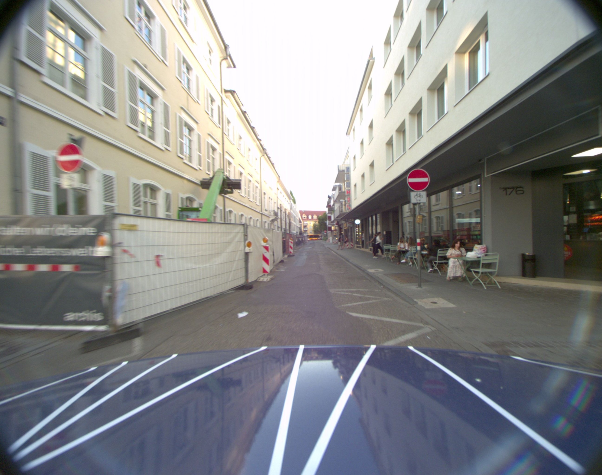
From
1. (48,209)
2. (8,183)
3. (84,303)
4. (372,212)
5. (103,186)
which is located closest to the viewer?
(84,303)

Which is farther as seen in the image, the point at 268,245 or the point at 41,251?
the point at 268,245

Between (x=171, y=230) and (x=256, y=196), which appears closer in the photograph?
(x=171, y=230)

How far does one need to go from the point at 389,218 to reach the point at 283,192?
3685cm

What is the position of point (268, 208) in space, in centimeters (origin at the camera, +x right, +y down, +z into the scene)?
(-505, -476, 3206)

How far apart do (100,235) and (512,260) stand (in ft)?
29.2

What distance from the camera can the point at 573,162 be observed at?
4.47 metres

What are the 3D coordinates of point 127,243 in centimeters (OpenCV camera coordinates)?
(-286, 6, 345)

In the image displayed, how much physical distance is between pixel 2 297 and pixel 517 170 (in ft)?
33.1

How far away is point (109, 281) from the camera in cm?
322

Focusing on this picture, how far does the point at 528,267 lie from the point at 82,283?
9.48 meters

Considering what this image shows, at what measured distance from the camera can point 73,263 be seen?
3.15m

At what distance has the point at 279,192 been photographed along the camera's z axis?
44358 millimetres

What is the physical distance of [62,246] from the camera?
3147 millimetres

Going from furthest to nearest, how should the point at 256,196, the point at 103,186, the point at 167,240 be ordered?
the point at 256,196 → the point at 103,186 → the point at 167,240

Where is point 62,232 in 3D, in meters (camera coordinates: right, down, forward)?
(-3.57, -0.11, 3.15)

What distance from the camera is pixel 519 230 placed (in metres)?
5.58

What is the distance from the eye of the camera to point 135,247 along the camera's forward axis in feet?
11.7

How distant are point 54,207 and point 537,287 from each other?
42.2 ft

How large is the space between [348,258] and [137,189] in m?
12.4

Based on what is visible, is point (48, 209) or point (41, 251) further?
point (48, 209)

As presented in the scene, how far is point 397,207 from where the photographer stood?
12.0 metres

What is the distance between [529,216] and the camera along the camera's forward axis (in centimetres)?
556
